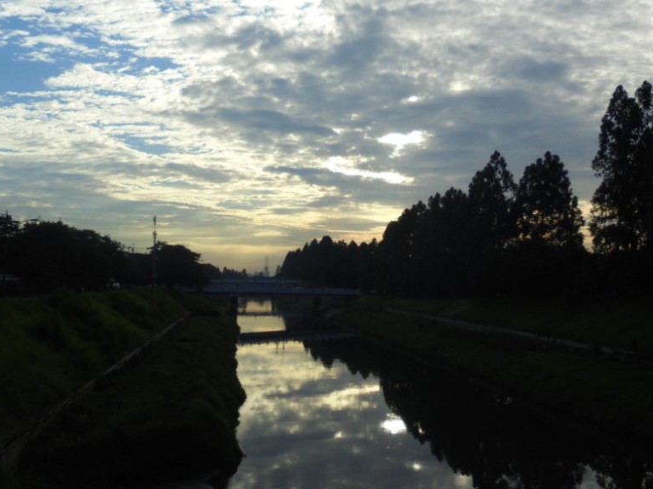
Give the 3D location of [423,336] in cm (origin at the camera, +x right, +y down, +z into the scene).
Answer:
(788, 742, 6205)

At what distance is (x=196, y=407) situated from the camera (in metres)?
23.7

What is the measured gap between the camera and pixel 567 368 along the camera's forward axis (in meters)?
36.1

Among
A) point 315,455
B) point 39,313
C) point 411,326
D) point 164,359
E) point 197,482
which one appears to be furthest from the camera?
point 411,326

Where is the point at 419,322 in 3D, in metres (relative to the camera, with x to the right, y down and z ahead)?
(8.56, 7.18, 70.43)

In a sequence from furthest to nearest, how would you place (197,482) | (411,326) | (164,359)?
1. (411,326)
2. (164,359)
3. (197,482)

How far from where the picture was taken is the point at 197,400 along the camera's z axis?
24.9m

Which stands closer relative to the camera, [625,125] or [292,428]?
[292,428]

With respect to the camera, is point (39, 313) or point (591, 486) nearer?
point (591, 486)

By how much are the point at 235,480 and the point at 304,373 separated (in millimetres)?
28150

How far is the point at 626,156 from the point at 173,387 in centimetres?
2934

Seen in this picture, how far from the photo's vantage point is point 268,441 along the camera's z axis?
27.8m

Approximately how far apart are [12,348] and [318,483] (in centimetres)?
1057

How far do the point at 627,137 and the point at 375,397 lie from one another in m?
21.0

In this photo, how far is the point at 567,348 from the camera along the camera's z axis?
42.6m

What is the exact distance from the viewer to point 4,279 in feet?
168

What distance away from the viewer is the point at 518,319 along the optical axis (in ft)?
184

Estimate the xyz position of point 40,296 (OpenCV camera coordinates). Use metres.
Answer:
(-13.11, 2.38, 36.01)

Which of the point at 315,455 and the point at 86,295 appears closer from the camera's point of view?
the point at 315,455

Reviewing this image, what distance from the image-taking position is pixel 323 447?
27.1m

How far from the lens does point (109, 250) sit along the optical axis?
248 feet

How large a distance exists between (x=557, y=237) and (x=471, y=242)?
32.2 feet

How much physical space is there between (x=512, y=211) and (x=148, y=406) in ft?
159
